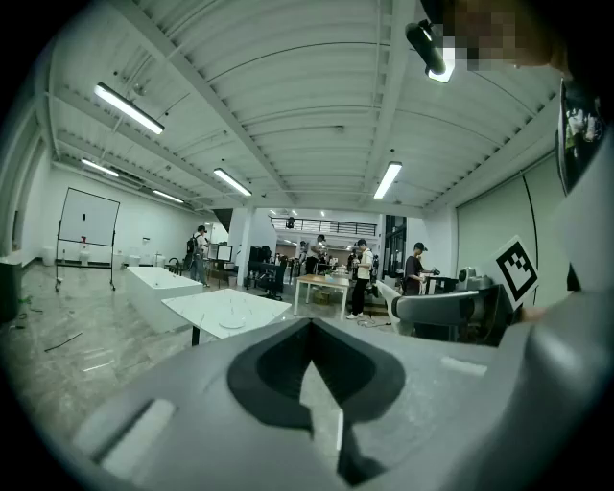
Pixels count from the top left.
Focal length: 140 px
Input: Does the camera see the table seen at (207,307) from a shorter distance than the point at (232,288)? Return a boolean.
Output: True
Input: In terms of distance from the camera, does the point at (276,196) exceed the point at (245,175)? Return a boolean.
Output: True
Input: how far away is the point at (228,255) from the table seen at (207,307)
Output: Around 3.52 metres
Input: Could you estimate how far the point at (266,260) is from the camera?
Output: Around 5.25 metres
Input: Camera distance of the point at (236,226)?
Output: Around 5.08 metres
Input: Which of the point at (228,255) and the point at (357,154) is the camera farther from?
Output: The point at (228,255)
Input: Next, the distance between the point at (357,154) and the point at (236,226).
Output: Around 4.66 metres
